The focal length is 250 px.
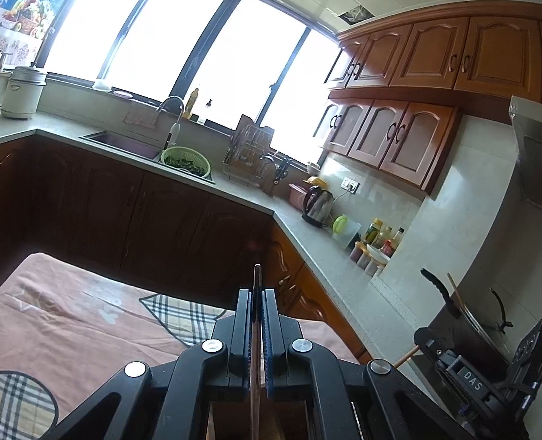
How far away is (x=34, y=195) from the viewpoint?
40.48 inches

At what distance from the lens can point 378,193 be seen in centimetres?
166.2

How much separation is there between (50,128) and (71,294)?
1330 millimetres

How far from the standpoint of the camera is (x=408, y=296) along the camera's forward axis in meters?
0.964

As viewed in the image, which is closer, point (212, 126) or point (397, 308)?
point (397, 308)

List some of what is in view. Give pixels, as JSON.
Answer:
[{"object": "thin wooden utensil", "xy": [255, 382]}]

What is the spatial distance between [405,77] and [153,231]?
168.9cm

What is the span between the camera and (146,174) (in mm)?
1220

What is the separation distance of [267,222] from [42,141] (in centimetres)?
144.2

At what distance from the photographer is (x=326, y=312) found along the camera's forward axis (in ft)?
2.990

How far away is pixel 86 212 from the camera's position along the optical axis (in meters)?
1.185

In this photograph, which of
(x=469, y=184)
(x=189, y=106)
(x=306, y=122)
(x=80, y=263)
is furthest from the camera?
(x=306, y=122)

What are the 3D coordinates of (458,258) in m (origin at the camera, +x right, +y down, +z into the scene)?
(0.727, 0.137, 0.788)

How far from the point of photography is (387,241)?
1.384m

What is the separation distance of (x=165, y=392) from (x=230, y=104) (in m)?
2.179

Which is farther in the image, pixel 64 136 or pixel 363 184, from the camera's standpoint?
pixel 363 184

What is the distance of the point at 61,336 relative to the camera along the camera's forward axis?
10.06 inches

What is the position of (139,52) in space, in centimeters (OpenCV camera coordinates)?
(-102.9, -137.6, 155.3)
